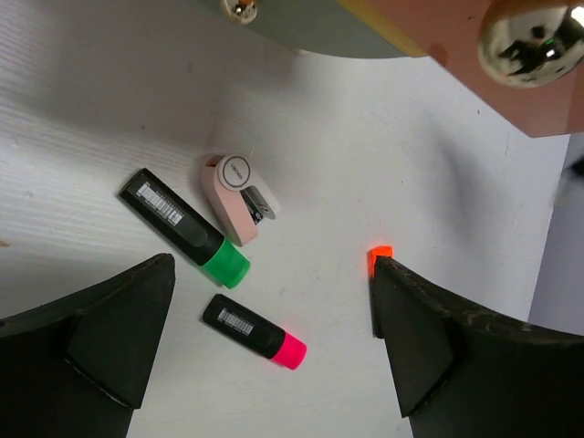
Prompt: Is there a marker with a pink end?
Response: Yes, there is a black marker with a bright pink end.

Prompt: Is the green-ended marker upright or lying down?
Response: Lying down

Prompt: is the pink highlighter seen at (x=253, y=331) nearer to camera compared to the green highlighter seen at (x=182, y=228)
Write 1 for yes and 0 for no.
Response: 0

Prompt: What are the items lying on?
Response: A pale, flat surface

Prompt: What's nearer the camera in this picture, the surface at (x=181, y=313) or the surface at (x=462, y=119)?
Response: The surface at (x=181, y=313).

Prompt: At what distance from the camera does the surface at (x=462, y=350) appear?
Response: 7.4 centimetres.

